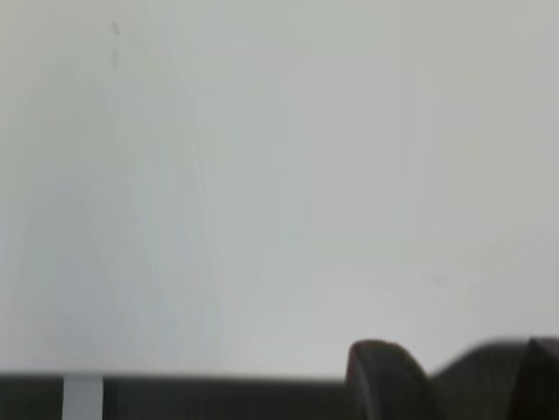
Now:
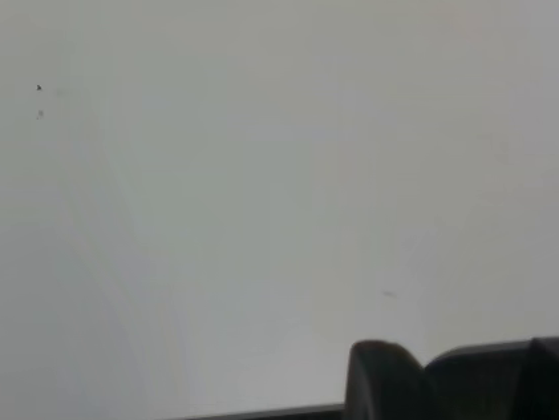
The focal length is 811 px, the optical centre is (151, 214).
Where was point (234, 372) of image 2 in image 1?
[257, 338]
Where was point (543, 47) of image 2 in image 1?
out of view
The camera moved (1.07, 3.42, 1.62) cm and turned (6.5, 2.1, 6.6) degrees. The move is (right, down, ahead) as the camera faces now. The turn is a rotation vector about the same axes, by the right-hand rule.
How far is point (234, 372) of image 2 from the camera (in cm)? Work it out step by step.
Same point in image 1: (257, 338)
Lens distortion: small
With the camera's turn undone = (257, 338) rotated by (-6.5, -2.1, -6.6) degrees = (248, 422)
Disparity in y = 422 - 372 = 50 px
Pixels from centre = 422 - 214 = 208 px
Depth = (focal length · move down - pixels from centre · move ahead) / disparity = (811 · 3.42 - 208 · 1.62) / 50 = (2773.62 - 336.96) / 50 = 2436.66 / 50 = 48.7 cm
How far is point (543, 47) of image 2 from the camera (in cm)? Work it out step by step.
Same point in image 1: out of view, so can't triangulate
Estimated depth ≈ 58.3 cm
